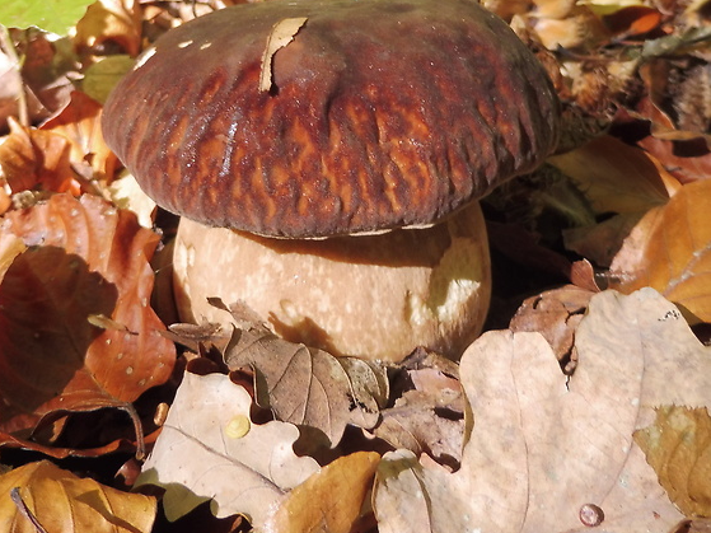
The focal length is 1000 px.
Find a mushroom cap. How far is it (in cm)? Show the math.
Pixel: (332, 115)
Opposite edges: (103, 130), (553, 96)
Size in the image = √((553 - 103)² + (130 - 96)²) = 451 px
Real size ≈ 11.5 cm
Distance = focal length × real size / size in the image = 1000 × 11.5 / 451 = 25.5 cm
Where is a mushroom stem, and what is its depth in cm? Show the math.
Pixel: (346, 284)
Opposite edges: (176, 276), (489, 291)
Size in the image = √((489 - 176)² + (291 - 276)²) = 313 px
Real size ≈ 8.9 cm
Distance = focal length × real size / size in the image = 1000 × 8.9 / 313 = 28.4 cm
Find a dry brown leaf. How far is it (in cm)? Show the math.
Pixel: (120, 270)
Opposite edges: (66, 196), (155, 384)
Size in the image = √((155 - 66)² + (384 - 196)²) = 208 px
Real size ≈ 6.2 cm
Distance = focal length × real size / size in the image = 1000 × 6.2 / 208 = 29.8 cm
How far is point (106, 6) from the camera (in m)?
0.399
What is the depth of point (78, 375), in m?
0.277
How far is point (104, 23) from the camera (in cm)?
39.8
